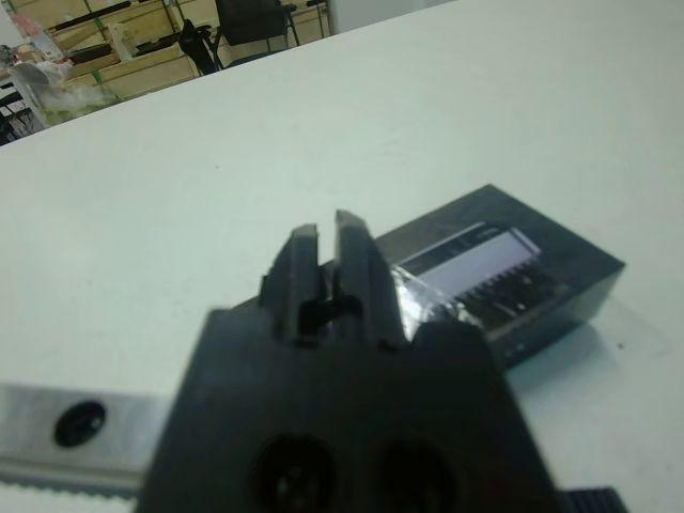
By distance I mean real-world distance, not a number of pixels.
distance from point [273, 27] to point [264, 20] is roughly seven centimetres
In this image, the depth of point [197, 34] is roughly two hundred centimetres.
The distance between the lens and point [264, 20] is one hundred eighty-nine centimetres.
